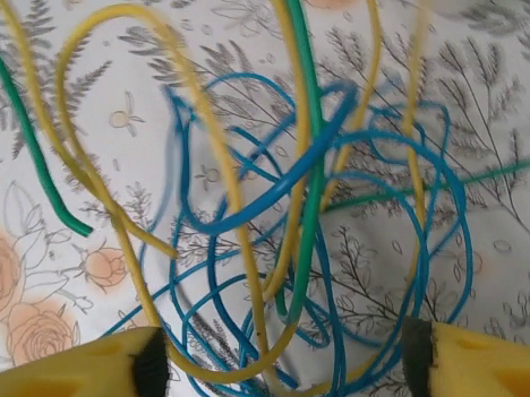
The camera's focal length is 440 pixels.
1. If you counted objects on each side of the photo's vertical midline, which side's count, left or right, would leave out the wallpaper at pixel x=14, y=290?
right
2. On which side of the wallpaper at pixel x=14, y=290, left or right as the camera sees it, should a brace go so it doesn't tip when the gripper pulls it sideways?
right
